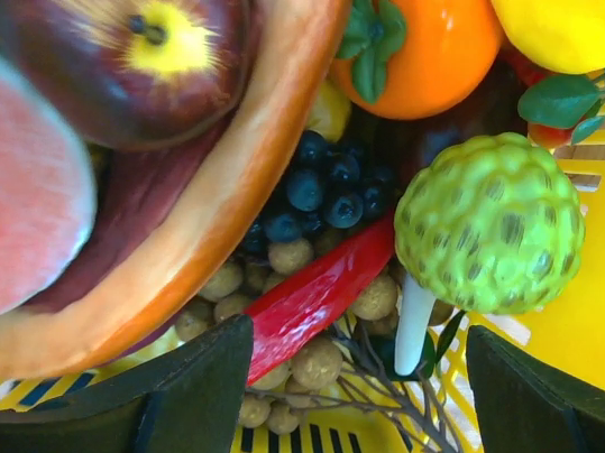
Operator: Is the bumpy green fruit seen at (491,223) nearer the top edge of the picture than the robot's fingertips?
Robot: yes
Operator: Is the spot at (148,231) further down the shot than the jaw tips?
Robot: no
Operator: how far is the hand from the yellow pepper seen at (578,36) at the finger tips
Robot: 11.3cm
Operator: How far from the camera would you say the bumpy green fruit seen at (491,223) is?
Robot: 15.7cm
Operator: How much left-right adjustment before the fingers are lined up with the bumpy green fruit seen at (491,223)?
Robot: 4.7cm right
